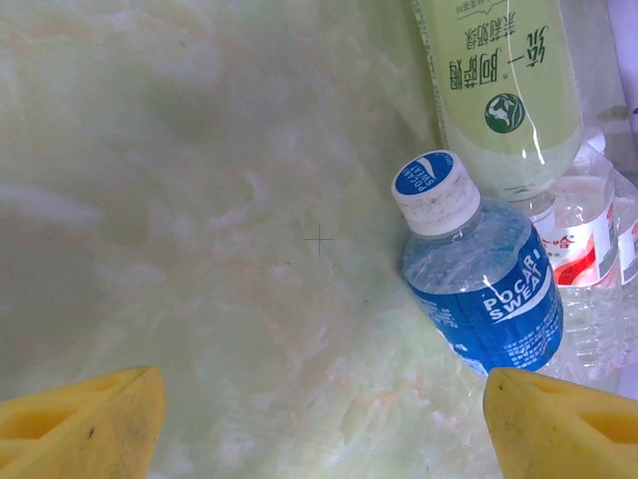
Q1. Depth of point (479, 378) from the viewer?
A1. 0.274 metres.

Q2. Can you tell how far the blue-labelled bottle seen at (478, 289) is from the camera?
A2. 0.159 metres.

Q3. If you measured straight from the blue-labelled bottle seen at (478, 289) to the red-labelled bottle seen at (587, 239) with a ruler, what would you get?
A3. 0.123 metres.

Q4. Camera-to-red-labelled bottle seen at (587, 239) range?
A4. 0.233 metres.

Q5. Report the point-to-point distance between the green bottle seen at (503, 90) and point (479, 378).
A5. 0.198 metres.

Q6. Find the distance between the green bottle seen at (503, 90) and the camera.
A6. 0.162 metres.

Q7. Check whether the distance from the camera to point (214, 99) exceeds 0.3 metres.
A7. No.

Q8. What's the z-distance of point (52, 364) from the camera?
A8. 0.100 metres.

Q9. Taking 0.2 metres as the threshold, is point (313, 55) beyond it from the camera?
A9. No.

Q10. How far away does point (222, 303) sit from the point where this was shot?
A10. 0.132 metres.

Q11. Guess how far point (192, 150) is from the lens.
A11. 0.121 metres.

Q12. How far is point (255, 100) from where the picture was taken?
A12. 0.134 metres.

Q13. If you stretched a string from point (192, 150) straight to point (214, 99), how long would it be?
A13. 0.018 metres.

